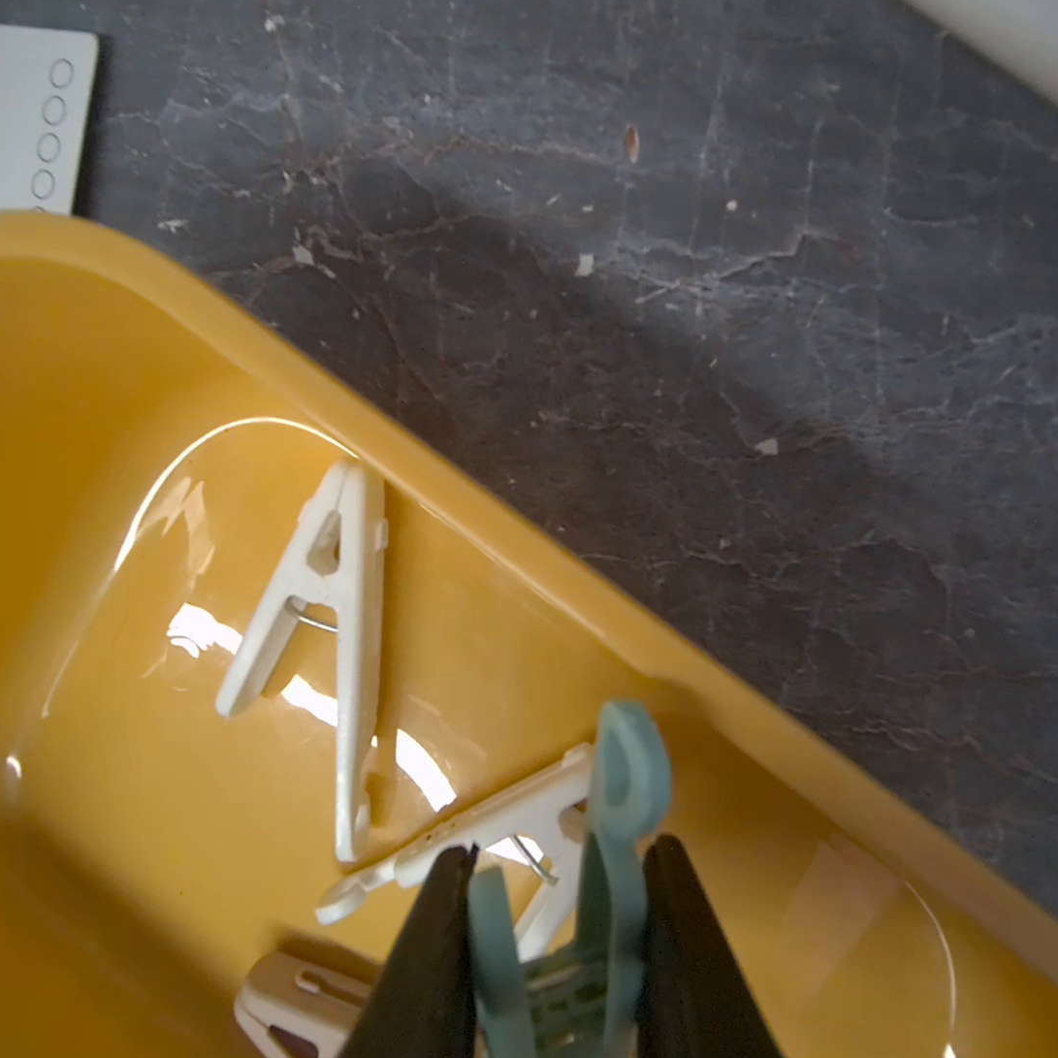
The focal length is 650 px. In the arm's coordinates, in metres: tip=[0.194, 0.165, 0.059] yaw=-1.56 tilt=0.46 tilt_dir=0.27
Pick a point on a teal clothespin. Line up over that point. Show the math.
Teal clothespin: at (560, 1001)
Where the gripper would land: (552, 900)
Gap right in the image: about 0.002 m
Gap up in the image: about -0.006 m
Image right, in the arm's axes = (cos(yaw), sin(yaw)) = (cos(-1.56), sin(-1.56)) = (0.011, -1.000)
Image up, in the arm's axes = (-sin(yaw), cos(yaw)) = (1.000, 0.011)
Move = gap right * image right + gap up * image up = 0.002 * (0.011, -1.000) + (-0.006) * (1.000, 0.011) = (-0.006, -0.002) m
Target = tip + move = (0.194, 0.165) + (-0.006, -0.002) = (0.188, 0.163) m
Distance to move = sqrt((-0.006)^2 + (-0.002)^2) = 0.006 m
Already lined up (within 0.02 m)? 0.006 < 0.02, so yes
